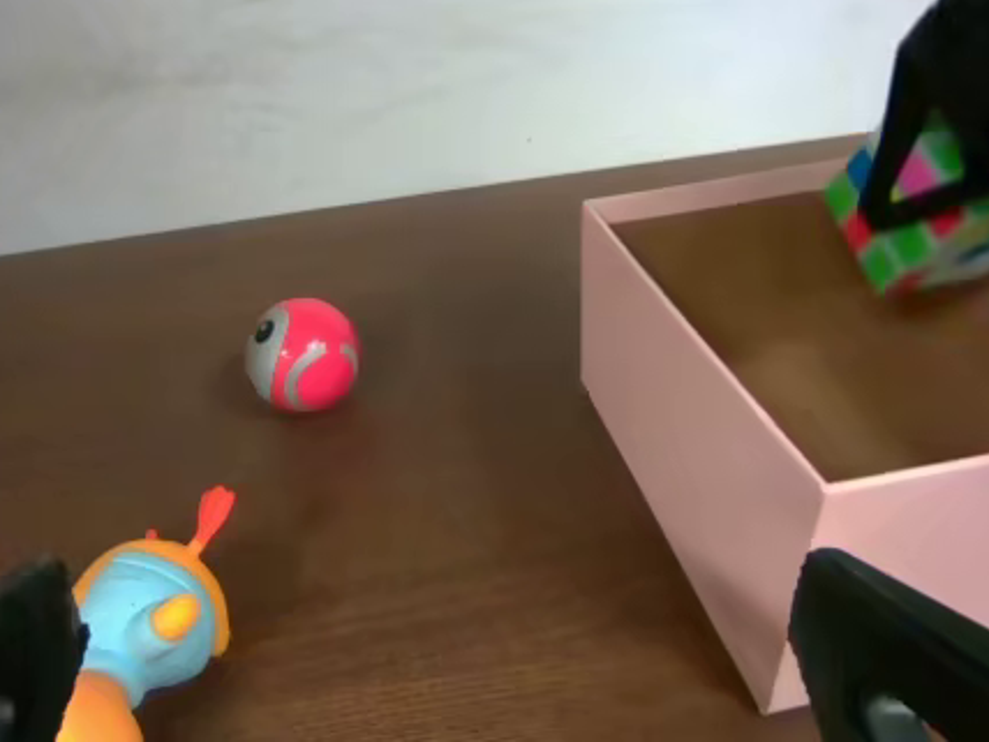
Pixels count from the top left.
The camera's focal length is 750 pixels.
What side-to-side motion aligns the claw with the multicoloured puzzle cube seen at 946,248, in millimetres? Return JSON. Count right as positive. Answer: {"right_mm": 198}
how far should the hand go to the side and up or down to be in front of the orange-and-blue toy seen at 151,599
Give it in millimetres. Return JSON. Positive means right and down. Answer: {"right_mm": -97, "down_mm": 118}
I need the approach-axis distance from the fingertips to the multicoloured puzzle cube seen at 946,248. Give it in millimetres. Return JSON. Answer: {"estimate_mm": 207}
If we only count the gripper's forward direction, how far is the orange-and-blue toy seen at 151,599 from the fingertips, in millimetres? Return JSON. Answer: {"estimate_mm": 112}
